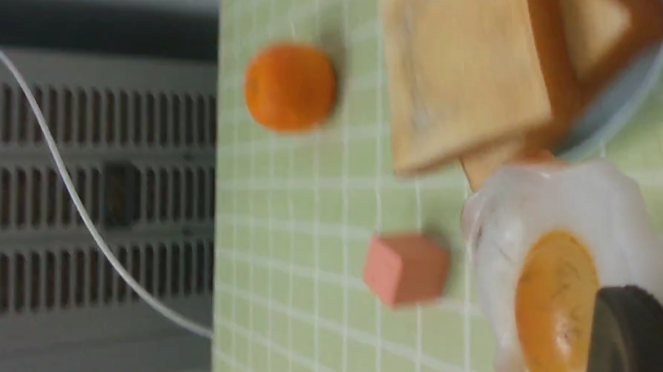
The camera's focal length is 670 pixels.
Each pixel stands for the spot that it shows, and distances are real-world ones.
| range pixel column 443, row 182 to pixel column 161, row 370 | 0.65 m |
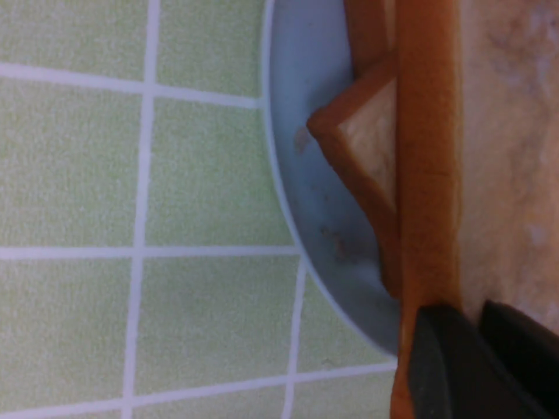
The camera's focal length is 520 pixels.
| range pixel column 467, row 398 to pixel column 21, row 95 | 0.11 m |
